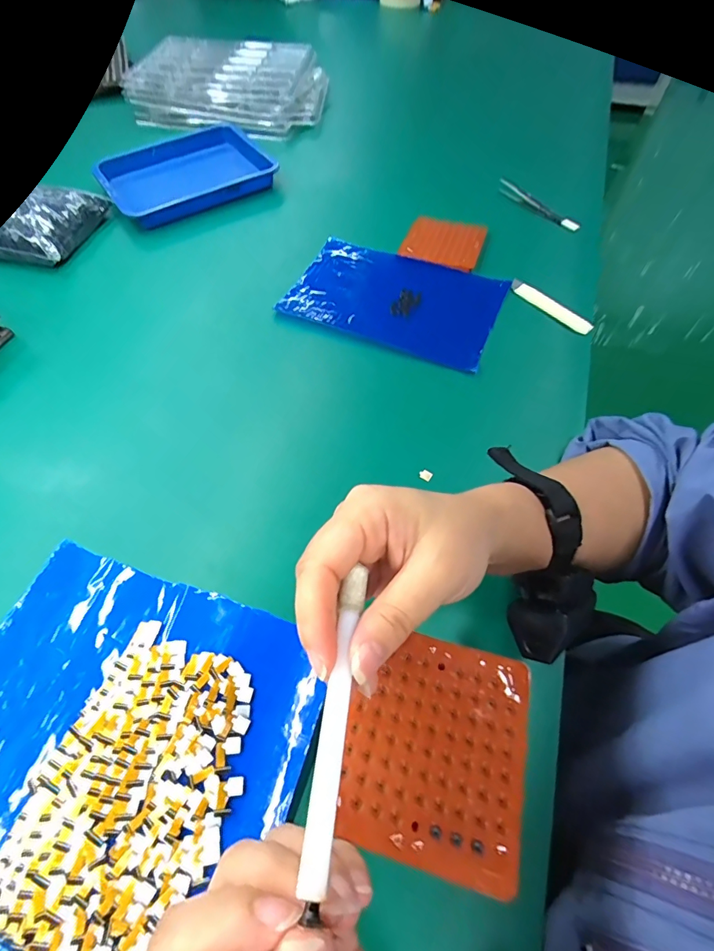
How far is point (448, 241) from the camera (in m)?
0.49
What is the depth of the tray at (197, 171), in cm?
59.7
